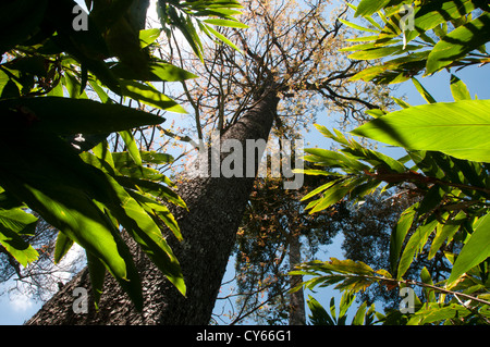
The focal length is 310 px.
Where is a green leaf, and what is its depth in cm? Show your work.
Pixel: (146, 235)
Edge pixels: (106, 175), (185, 290)
Span in the image = sqrt((185 - 106)^2 + (290 - 175)^2) = 140 px
True span: about 32.7 cm
Depth = focal length * true span / span in the image = 310 * 32.7 / 140 = 72.4 cm
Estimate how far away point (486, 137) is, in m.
0.499
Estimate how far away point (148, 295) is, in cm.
102.4
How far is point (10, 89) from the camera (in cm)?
61.8
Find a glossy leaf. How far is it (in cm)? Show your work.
Pixel: (401, 235)
Edge pixels: (391, 270), (413, 205)
Span in the image = sqrt((413 - 391)^2 + (270 - 205)^2) = 69 px
True span: about 20.6 cm
Depth = focal length * true span / span in the image = 310 * 20.6 / 69 = 92.6 cm
